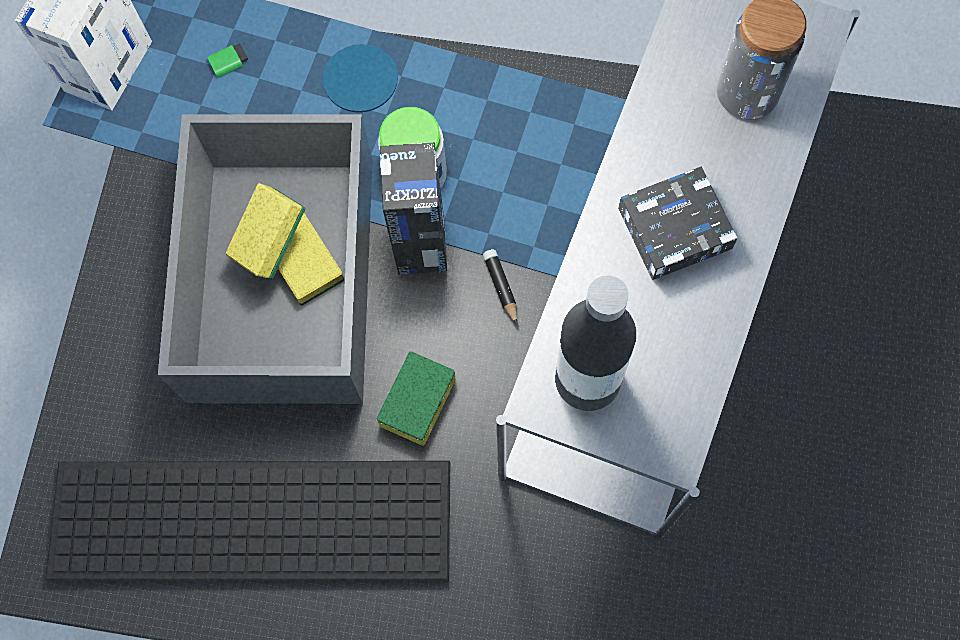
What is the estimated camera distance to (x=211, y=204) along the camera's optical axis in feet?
4.815

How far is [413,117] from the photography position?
4.527 feet

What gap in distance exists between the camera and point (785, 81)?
3.729ft

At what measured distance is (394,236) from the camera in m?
1.326

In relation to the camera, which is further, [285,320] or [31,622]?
[31,622]

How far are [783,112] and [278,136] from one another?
562 millimetres

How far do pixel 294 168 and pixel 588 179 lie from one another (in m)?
0.352

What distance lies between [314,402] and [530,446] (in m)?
0.247

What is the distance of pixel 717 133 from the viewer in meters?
1.189

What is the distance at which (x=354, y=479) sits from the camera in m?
1.354

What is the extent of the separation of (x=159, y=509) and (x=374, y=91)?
557 millimetres

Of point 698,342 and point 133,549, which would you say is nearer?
point 698,342

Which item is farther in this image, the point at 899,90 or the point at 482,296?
the point at 899,90

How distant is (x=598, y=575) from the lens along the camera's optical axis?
1330 mm

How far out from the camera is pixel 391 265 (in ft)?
4.741

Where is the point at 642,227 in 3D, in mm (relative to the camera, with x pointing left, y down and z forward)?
(-148, -85, 1129)

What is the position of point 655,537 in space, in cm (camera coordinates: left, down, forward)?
(-18.9, 23.5, 133.4)
